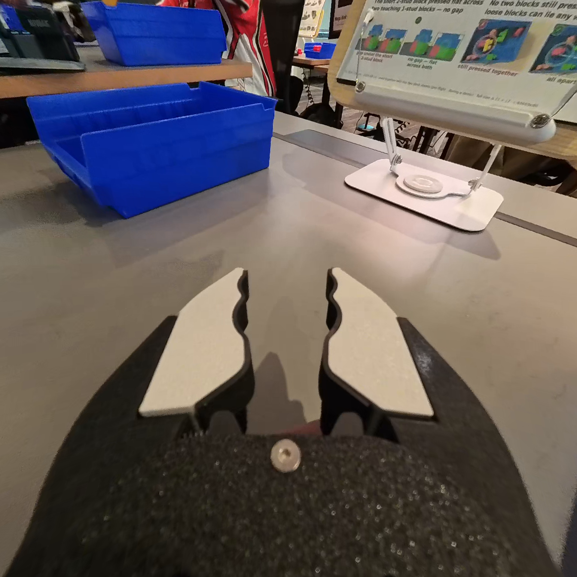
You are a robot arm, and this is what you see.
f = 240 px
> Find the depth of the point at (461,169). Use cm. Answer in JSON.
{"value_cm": 48.6}
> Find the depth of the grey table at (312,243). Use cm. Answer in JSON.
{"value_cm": 30.3}
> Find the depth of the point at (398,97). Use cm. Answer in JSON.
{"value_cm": 27.9}
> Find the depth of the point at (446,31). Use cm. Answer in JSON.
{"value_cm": 26.4}
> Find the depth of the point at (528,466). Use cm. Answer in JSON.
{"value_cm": 15.2}
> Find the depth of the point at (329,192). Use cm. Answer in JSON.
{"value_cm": 39.9}
